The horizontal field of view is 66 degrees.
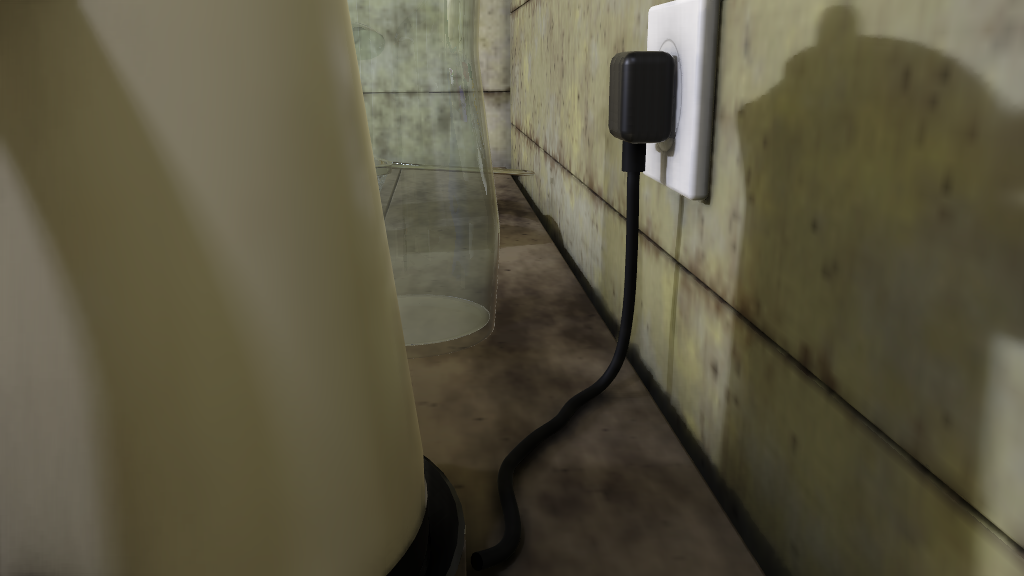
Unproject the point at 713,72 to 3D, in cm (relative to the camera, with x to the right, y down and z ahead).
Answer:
(8.2, -8.8, 32.1)

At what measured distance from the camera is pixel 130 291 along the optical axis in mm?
159

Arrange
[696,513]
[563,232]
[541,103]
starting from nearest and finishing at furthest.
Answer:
1. [696,513]
2. [563,232]
3. [541,103]

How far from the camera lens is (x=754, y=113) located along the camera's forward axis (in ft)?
0.937

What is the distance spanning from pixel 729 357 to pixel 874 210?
0.123 metres

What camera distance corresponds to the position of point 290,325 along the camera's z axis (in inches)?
7.09

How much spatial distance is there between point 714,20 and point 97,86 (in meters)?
0.240

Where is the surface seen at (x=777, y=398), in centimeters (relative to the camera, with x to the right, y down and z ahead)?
(9.3, 3.9, 27.5)

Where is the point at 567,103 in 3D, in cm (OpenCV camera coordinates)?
(5.0, -16.5, 70.6)

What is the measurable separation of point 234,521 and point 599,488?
0.175 metres

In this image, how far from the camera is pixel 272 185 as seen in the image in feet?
0.572

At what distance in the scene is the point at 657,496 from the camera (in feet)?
1.022

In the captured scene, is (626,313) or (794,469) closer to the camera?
(794,469)

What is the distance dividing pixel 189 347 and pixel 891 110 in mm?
177

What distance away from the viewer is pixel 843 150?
223 millimetres

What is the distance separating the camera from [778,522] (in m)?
0.277

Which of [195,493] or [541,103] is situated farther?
[541,103]

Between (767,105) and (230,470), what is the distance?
0.685 ft

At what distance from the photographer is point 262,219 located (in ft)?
0.568

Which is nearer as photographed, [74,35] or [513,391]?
[74,35]

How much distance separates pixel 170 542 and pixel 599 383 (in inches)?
10.27

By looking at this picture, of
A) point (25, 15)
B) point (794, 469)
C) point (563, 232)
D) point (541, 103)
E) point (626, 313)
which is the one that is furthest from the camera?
point (541, 103)

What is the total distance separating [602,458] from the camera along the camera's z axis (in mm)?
342
